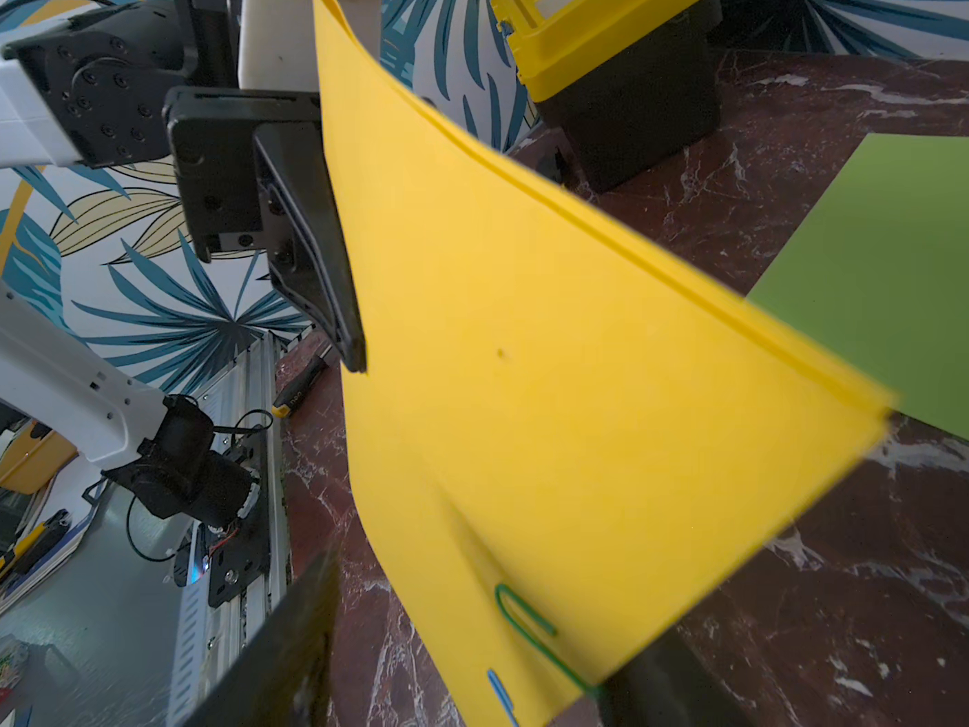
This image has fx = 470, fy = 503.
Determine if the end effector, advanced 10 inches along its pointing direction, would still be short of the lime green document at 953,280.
No.
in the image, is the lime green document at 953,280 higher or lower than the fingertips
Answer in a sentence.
The lime green document at 953,280 is higher in the image.
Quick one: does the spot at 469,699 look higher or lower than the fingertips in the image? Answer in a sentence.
In the image, the spot at 469,699 appears lower than the fingertips.
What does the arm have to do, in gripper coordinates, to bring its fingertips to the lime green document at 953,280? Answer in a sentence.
The gripper should go 11.9 inches to the right, 1.0 inches down and 8.0 inches forward.
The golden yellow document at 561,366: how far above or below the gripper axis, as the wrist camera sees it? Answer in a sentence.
Relative to where the jaws point in the wrist view, the golden yellow document at 561,366 is 2.2 inches up.
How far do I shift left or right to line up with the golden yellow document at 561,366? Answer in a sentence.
The left/right displacement of the golden yellow document at 561,366 relative to the tool tip is 0.5 inches to the right.
